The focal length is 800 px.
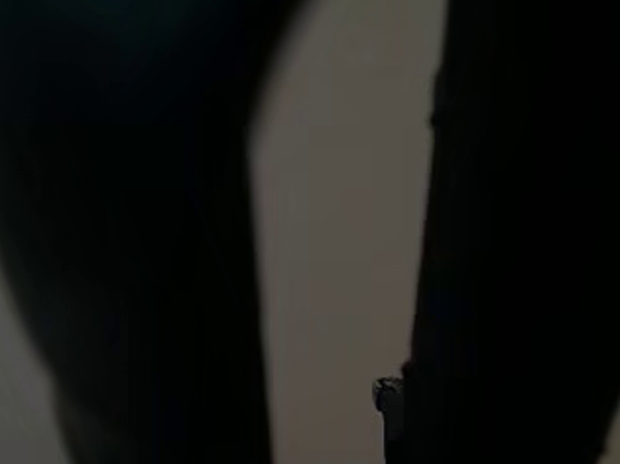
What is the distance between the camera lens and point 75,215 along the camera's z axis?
0.332ft

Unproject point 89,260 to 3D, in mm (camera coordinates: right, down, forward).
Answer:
(-28, 4, 98)

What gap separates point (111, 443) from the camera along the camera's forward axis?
0.083 metres

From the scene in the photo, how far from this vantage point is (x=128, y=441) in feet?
0.270

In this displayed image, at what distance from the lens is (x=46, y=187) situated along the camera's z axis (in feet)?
0.340

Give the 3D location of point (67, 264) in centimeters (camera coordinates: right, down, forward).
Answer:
(-3.1, 0.4, 9.8)

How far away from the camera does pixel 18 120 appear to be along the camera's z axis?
111mm

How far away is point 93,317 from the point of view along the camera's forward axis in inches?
3.69

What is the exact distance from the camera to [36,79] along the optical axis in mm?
113

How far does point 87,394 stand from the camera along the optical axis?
92 millimetres

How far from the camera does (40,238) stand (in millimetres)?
100
